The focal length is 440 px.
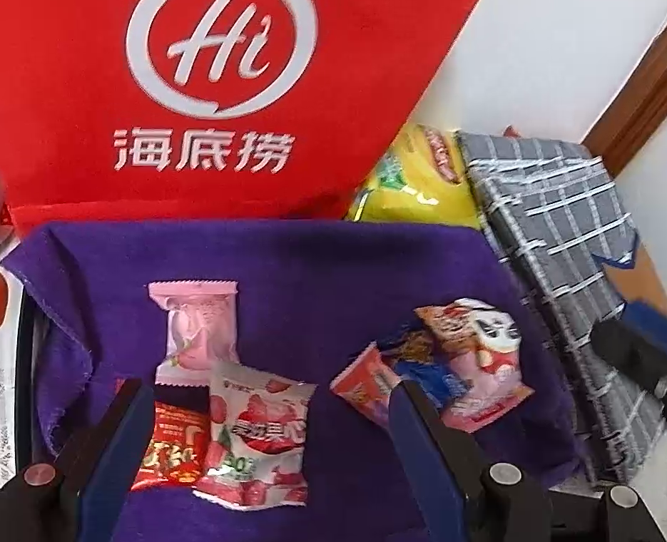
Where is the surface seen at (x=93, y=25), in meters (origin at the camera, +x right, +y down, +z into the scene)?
(-0.092, -0.100, 0.136)

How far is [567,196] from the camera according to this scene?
425mm

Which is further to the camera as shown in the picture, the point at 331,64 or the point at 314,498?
the point at 314,498

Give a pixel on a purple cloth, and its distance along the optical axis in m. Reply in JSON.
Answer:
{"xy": [279, 271], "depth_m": 0.287}

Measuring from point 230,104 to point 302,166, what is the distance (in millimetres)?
64

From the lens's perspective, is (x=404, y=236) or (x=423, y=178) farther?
(x=423, y=178)

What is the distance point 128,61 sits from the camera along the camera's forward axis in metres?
0.158

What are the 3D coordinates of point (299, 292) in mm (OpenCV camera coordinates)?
(-22, 14, 287)

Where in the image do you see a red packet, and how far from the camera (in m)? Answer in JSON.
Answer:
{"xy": [170, 448], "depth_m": 0.180}

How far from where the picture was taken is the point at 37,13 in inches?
4.70

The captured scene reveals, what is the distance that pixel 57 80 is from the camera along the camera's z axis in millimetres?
150

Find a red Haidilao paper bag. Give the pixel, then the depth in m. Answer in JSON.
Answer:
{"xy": [207, 15], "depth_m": 0.153}

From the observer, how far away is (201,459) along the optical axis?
183 millimetres

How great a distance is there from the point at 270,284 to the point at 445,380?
12.7 cm

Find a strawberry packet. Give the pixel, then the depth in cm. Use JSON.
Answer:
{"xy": [257, 438], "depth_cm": 19.3}

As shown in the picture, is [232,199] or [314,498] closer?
[314,498]

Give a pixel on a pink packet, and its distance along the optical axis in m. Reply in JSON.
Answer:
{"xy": [196, 328], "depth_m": 0.228}

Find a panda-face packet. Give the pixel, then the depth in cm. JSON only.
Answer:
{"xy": [483, 359], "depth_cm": 25.2}

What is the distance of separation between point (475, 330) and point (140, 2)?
245mm

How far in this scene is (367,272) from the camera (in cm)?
31.4

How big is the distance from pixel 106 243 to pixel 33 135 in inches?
3.24

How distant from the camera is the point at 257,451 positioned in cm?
19.1

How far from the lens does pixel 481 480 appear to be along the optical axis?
2.96 inches
